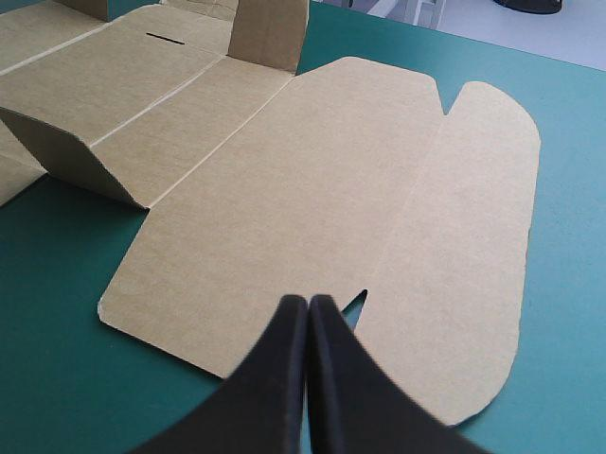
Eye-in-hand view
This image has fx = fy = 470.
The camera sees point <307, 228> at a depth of 37.5 centimeters.
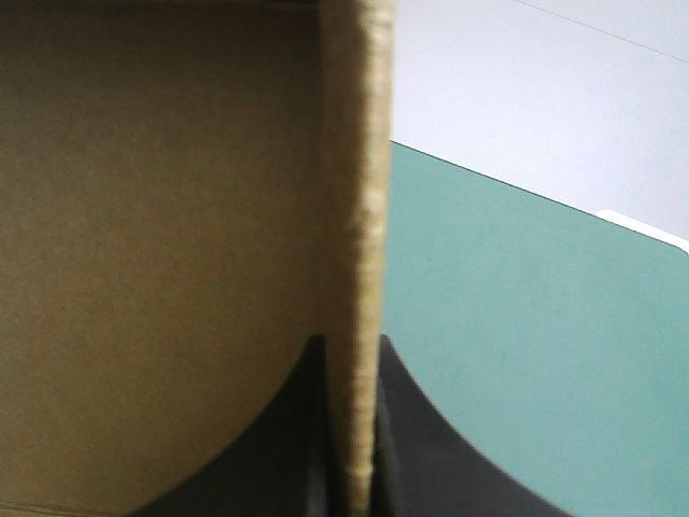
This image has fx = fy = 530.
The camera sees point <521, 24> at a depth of 79.2 centimeters.
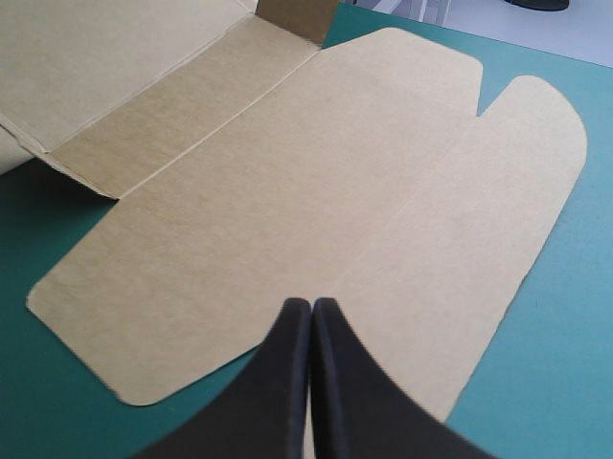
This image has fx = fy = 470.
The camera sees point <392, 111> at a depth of 51.5 centimeters.
